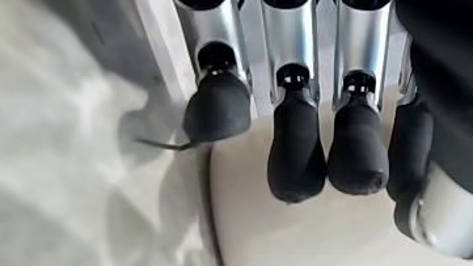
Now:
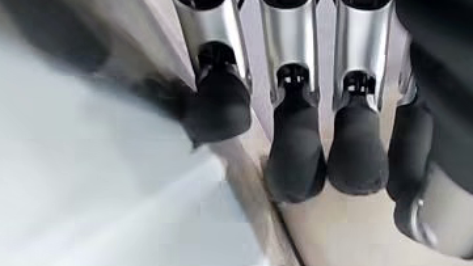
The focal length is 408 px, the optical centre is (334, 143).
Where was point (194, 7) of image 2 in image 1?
on the gripper
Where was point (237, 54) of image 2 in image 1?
on the gripper
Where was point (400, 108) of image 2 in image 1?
on the gripper
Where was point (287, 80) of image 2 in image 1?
on the gripper
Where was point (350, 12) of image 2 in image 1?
on the gripper
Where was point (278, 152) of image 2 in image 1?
on the gripper
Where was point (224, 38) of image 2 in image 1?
on the gripper
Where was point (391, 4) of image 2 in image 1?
on the gripper
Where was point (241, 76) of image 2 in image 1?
on the gripper
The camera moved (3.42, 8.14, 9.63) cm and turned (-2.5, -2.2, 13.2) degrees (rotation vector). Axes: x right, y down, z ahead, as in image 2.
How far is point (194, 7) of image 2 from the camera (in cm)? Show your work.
In image 1: it moves with the camera, so can't triangulate
Depth ≈ 11.4 cm
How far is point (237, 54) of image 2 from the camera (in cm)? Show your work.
In image 1: it moves with the camera, so can't triangulate
Depth ≈ 12.7 cm
